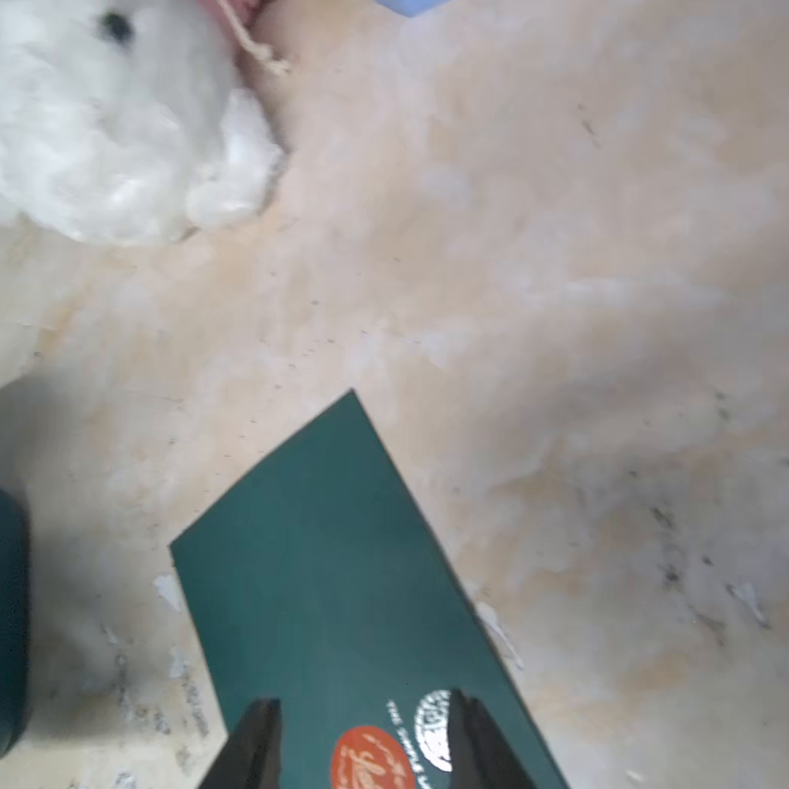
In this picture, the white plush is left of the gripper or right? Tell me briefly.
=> Left, as far as I can tell.
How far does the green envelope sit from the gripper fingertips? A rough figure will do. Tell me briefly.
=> 0.09 m, roughly.
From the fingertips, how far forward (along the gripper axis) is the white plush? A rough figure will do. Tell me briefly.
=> Around 0.16 m to go.
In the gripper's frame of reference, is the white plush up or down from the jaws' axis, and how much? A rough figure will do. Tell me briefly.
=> Jog 0.10 m up.
